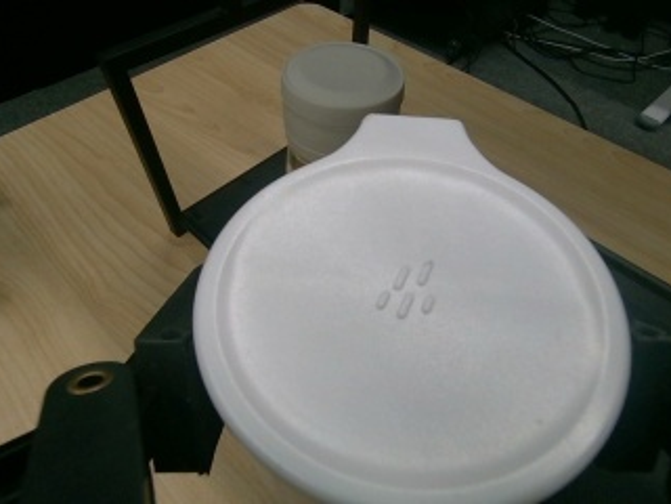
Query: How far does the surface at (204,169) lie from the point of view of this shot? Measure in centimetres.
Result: 38.4 centimetres
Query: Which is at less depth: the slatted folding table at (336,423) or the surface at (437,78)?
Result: I can't answer that: there isn't a slatted folding table in the photo.
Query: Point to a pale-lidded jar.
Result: (342,95)
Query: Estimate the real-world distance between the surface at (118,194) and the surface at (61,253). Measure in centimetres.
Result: 6.4 centimetres
